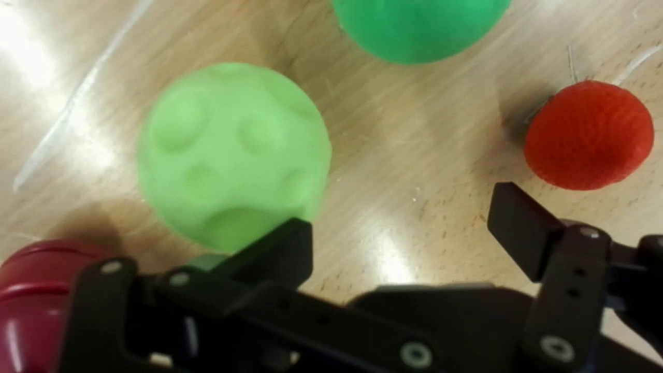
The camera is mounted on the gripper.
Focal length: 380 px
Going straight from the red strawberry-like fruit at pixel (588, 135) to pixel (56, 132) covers 209 mm.
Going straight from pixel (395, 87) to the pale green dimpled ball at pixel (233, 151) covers 81 mm.
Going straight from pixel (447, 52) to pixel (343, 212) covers 89 mm.
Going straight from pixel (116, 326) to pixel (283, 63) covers 114 mm.
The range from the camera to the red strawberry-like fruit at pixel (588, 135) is 142 mm.
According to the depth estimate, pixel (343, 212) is 185 mm from the camera.
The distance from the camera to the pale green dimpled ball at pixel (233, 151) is 118 mm.
